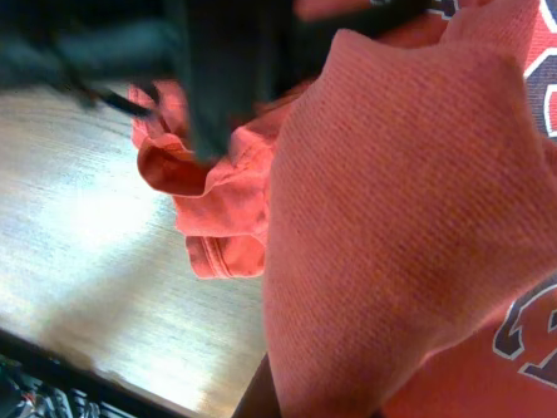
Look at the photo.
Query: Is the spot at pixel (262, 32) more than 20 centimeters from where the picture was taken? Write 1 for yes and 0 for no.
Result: 0
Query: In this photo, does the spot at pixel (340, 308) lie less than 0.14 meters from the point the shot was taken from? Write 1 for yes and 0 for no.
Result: 1
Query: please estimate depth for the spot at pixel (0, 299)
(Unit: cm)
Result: 52 centimeters
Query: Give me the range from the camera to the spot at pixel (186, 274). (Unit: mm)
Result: 356 millimeters
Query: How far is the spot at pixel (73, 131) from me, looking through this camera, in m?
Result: 0.34 meters
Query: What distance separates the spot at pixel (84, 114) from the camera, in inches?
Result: 13 inches
